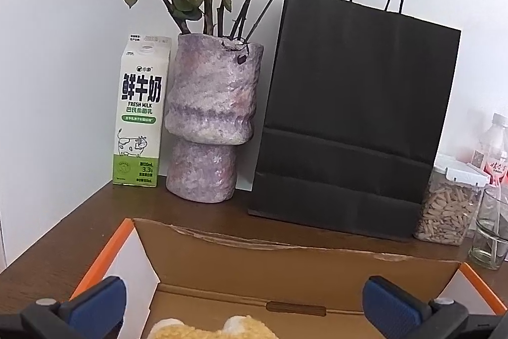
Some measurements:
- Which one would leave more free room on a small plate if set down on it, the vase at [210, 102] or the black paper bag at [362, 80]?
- The vase
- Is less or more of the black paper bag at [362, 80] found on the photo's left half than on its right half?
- Less
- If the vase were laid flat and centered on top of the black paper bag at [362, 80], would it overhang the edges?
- No
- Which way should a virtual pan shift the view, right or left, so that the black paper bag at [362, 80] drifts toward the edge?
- Left
